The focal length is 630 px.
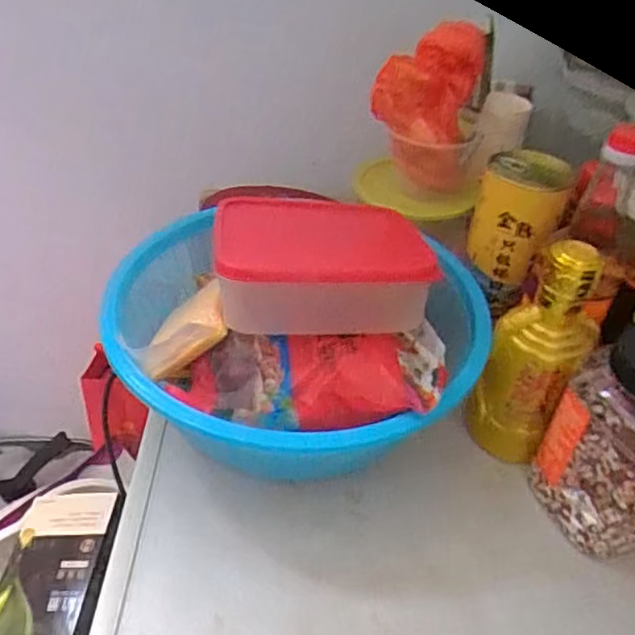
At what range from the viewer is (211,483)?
529mm

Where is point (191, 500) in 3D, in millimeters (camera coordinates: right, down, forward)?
(-104, 150, 520)

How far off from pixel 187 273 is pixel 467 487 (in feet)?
1.127

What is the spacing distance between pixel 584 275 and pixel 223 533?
34.5 cm

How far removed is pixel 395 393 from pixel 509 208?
0.232 m

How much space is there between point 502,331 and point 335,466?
0.591 ft

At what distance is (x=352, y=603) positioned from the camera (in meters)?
0.472

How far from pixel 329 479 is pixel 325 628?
0.122m

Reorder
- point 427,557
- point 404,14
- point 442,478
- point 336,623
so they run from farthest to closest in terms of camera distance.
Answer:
point 404,14 → point 442,478 → point 427,557 → point 336,623

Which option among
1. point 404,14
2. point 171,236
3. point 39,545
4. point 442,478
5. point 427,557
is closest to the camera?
point 427,557

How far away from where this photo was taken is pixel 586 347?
0.513 m

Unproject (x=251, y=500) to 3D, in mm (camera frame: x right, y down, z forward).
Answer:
(-55, 151, 521)

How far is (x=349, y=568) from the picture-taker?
1.608ft

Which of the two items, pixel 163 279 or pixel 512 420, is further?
pixel 163 279

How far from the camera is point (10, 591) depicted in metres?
0.671

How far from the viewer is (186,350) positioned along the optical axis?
499mm

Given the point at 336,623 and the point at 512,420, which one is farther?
the point at 512,420

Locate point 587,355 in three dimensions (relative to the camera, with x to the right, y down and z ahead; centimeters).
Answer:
(21.8, 3.1, 51.2)

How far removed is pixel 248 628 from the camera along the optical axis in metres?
0.455

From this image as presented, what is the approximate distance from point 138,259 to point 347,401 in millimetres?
263

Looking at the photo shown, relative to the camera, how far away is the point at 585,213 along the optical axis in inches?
21.58

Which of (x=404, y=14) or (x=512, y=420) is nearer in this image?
(x=512, y=420)

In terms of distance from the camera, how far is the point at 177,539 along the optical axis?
1.639 feet
